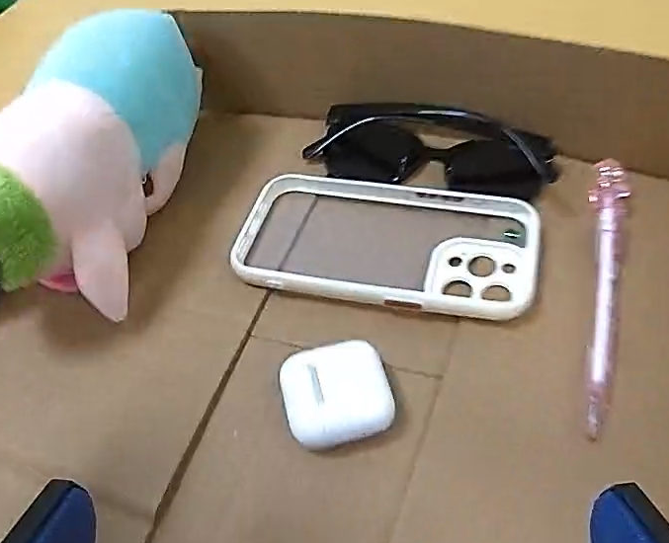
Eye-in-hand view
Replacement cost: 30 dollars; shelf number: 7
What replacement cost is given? 30 dollars
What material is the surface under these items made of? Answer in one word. Cardboard
Compute the depth difference, point 299,171 minus point 130,144. Report lengths in meters. Just the number. 0.069
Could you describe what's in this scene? A handful of personal items are laid out in a cardboard box: black sunglasses, a clear phone case with a white frame, a small white earbud case and a pink pen. A plush toy in pink, light blue and green lies on the left. Two dark blue gripper tips show at the bottom corners.
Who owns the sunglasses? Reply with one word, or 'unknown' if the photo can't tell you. Unknown
